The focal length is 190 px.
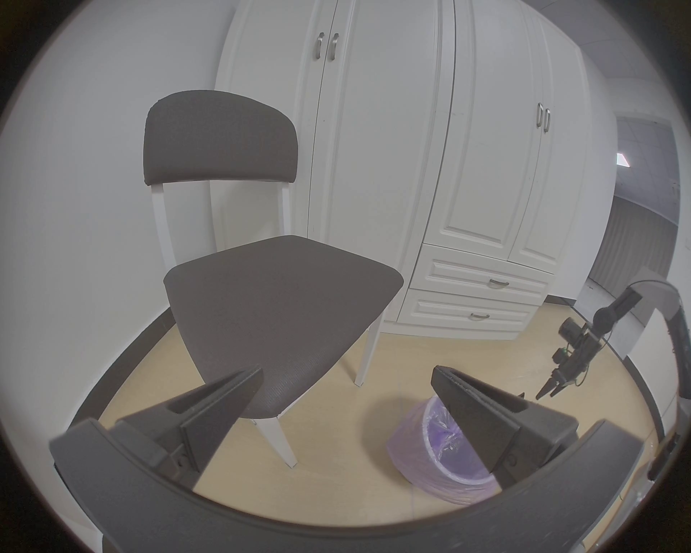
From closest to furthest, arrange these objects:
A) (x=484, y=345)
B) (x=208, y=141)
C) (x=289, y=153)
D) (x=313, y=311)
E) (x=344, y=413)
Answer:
1. (x=313, y=311)
2. (x=208, y=141)
3. (x=289, y=153)
4. (x=344, y=413)
5. (x=484, y=345)

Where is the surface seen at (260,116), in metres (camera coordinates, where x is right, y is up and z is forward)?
(-0.205, 0.389, 0.340)

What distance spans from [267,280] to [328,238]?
0.38 meters

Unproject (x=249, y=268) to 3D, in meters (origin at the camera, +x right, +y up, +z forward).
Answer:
(-0.178, 0.017, 0.325)

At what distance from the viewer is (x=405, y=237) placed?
24.14 inches

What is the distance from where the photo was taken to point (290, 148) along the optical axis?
44.3 cm

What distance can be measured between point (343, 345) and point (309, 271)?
0.564 feet

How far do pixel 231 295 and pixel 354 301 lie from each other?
183 mm

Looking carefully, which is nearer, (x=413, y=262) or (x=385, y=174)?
(x=385, y=174)

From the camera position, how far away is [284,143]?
42.2 centimetres

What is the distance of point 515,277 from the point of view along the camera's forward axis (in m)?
0.63

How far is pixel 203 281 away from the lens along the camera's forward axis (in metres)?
0.27

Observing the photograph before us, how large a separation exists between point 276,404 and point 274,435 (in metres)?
0.14

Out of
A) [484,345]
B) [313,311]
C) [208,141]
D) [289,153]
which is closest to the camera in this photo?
[313,311]

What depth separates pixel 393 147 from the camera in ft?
1.58

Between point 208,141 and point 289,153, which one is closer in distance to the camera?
point 208,141

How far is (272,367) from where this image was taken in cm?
16.2

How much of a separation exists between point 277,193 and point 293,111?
10.67 inches

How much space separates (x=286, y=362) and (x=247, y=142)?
18.18 inches

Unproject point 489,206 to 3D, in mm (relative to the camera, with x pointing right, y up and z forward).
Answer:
(507, 250, 528)

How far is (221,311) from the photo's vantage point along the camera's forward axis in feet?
0.70

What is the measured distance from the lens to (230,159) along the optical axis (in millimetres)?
329
